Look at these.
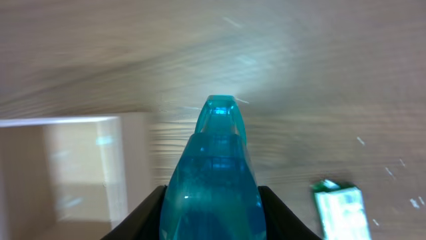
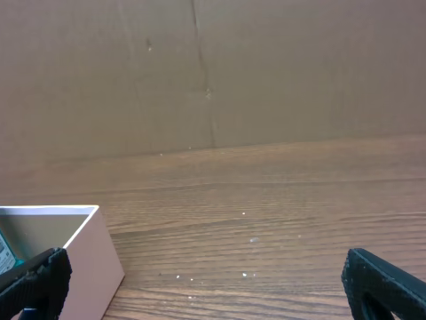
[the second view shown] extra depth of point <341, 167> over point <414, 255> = 18.1 cm
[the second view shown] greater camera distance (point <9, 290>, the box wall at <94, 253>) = the box wall at <94, 253>
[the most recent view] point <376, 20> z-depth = 49.3 cm
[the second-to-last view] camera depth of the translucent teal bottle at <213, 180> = 7.0 cm
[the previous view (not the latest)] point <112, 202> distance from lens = 36.1 cm
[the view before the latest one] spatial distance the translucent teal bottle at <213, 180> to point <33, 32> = 43.8 cm
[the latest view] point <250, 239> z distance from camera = 37.1 cm
